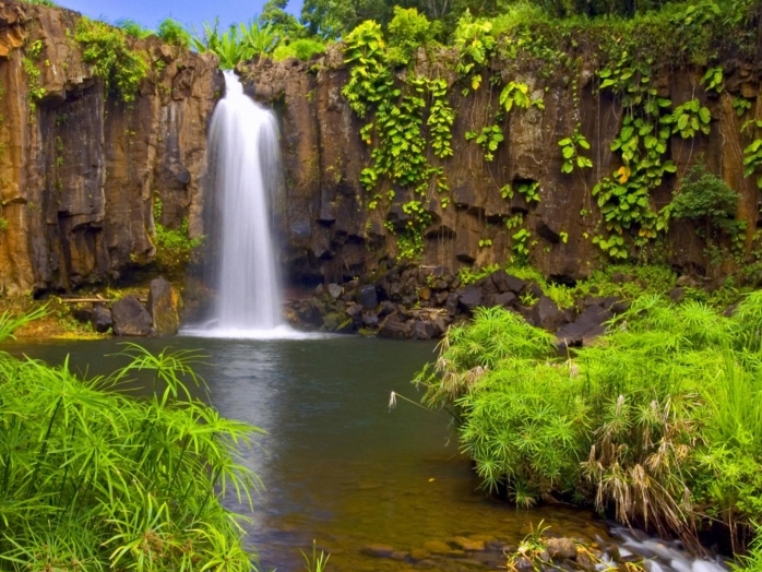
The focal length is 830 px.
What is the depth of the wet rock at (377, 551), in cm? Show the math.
Opposite edges: (360, 549), (394, 552)
Actual size ≈ 24.6 cm
Size in pixels = √((394 - 360)² + (552 - 549)²) = 34 px
Depth = focal length · actual size / size in pixels = 830 · 24.6 / 34 = 600.5 cm
